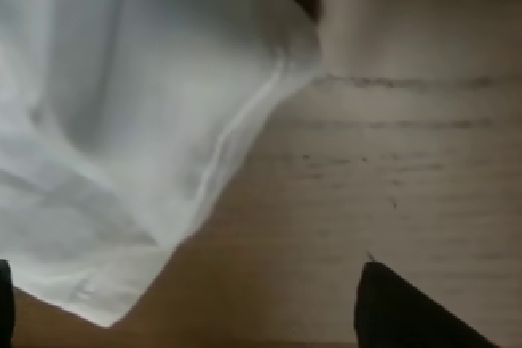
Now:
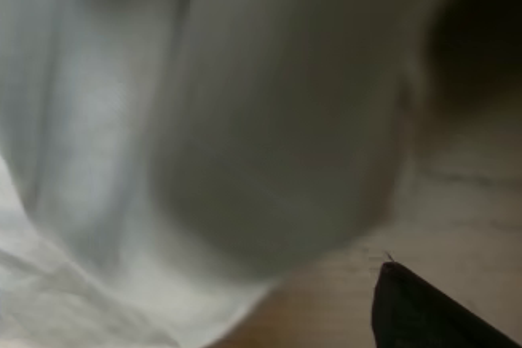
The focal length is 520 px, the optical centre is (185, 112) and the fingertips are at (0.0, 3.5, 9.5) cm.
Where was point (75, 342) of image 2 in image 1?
[72, 252]
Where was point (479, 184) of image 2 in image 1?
[384, 85]
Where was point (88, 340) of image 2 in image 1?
[82, 248]
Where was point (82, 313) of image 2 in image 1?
[77, 224]
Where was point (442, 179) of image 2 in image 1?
[356, 83]
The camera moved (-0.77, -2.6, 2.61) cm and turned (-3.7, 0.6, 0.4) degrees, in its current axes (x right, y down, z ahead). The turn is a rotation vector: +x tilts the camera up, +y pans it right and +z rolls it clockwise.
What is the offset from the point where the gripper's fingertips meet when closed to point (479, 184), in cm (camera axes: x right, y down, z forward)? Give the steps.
Same point in image 1: (384, 85)
Lens distortion: small
Without the rotation = (384, 85) rotated by (3.7, -0.6, -0.4) degrees = (379, 50)
Shift in y = 50 − 184 = -134 px
Pixels from centre = 50 − 112 = -62 px
Depth = (focal length × move down − pixels from centre × move ahead) ÷ shift = (520 × (-2.6) − (-62) × 2.61) ÷ (-134) = (-1352 − (-161.82)) ÷ (-134) = -1190.18 ÷ (-134) = 8.9 cm
Right of the camera = (x − centre x) × depth ÷ focal length = (479 − 185) × 8.9 ÷ 520 = 5.0 cm
Down from the camera = (y − centre y) × depth ÷ focal length = (184 − 112) × 8.9 ÷ 520 = 1.2 cm
From the fingertips = (right, down, depth) − fingertips = (5.0, 1.2, 8.9) − (0.0, 3.5, 9.5) = (5.0, -2.3, -0.6) cm
Between the fingers? no
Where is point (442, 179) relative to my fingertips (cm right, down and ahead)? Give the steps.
Same point in image 1: (356, 83)
Lens distortion: small
Without the rotation = (356, 83) rotated by (3.7, -0.6, -0.4) degrees = (351, 48)
Shift in y = 48 − 179 = -131 px
Pixels from centre = 48 − 112 = -64 px
Depth = (focal length × move down − pixels from centre × move ahead) ÷ shift = (520 × (-2.6) − (-64) × 2.61) ÷ (-131) = (-1352 − (-167.04)) ÷ (-131) = -1184.96 ÷ (-131) = 9.0 cm
Right of the camera = (x − centre x) × depth ÷ focal length = (442 − 185) × 9.0 ÷ 520 = 4.4 cm
Down from the camera = (y − centre y) × depth ÷ focal length = (179 − 112) × 9.0 ÷ 520 = 1.2 cm
From the fingertips = (right, down, depth) − fingertips = (4.4, 1.2, 9.0) − (0.0, 3.5, 9.5) = (4.4, -2.3, -0.5) cm
Between the fingers? no
